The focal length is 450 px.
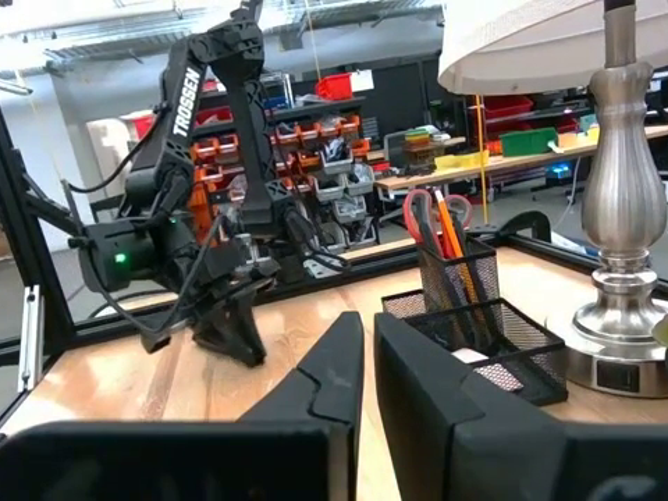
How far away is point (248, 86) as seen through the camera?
64.9 cm

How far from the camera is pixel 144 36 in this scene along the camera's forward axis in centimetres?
458.2

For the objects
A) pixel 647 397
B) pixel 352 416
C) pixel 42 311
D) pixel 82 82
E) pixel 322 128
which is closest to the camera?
pixel 352 416

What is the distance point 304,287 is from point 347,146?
164.4 cm

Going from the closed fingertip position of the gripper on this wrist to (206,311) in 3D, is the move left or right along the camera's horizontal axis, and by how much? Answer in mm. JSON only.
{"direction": "left", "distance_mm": 149}

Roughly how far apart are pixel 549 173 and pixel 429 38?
78.49 inches

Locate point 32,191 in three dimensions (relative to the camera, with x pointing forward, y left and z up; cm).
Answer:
(60.3, 41.5, 8.1)

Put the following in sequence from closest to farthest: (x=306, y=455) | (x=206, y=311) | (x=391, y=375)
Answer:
(x=306, y=455) → (x=391, y=375) → (x=206, y=311)

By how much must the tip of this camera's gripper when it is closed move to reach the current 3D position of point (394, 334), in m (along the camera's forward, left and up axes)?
(-0.018, -0.005, 0.002)

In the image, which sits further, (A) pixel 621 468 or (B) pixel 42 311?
(B) pixel 42 311

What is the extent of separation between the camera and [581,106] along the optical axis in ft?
13.39

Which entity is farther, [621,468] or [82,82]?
[82,82]

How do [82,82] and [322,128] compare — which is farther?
[82,82]

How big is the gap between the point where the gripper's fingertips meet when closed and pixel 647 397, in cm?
34.6

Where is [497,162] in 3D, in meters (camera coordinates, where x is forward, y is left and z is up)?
(2.453, -0.880, 0.476)

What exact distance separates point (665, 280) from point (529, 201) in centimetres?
415.0

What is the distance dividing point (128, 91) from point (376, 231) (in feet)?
12.25

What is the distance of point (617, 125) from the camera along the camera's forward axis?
351mm

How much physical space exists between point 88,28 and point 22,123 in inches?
46.35

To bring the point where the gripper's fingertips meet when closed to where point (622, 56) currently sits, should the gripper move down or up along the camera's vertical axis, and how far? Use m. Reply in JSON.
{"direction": "up", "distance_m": 0.164}

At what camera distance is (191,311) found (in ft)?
1.64

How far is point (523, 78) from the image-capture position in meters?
0.42

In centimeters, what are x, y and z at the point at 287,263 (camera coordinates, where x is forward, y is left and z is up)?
(72.0, 7.5, -2.1)

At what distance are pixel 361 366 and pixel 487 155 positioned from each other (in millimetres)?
2664

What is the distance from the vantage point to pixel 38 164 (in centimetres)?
454.8

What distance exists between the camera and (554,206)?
4019mm

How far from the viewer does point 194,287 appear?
0.50 metres
